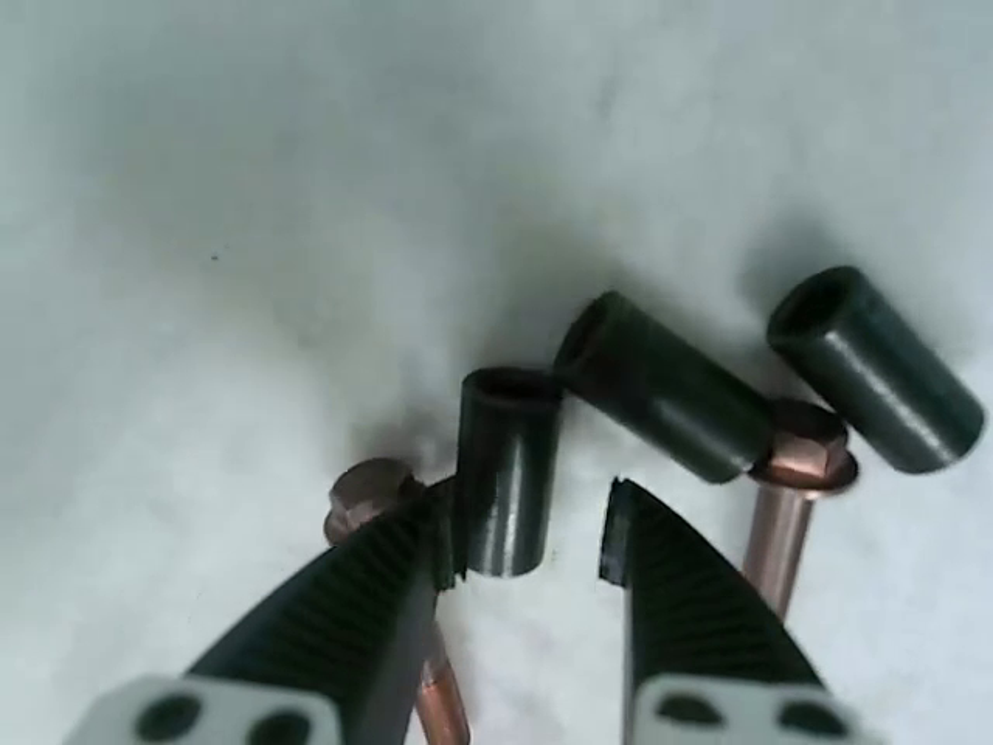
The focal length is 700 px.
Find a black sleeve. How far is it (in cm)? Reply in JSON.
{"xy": [511, 488], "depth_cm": 13.1}
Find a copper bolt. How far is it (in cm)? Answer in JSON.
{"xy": [788, 506], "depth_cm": 13.9}
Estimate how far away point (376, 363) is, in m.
0.13
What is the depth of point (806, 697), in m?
0.08
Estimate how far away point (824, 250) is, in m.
0.13
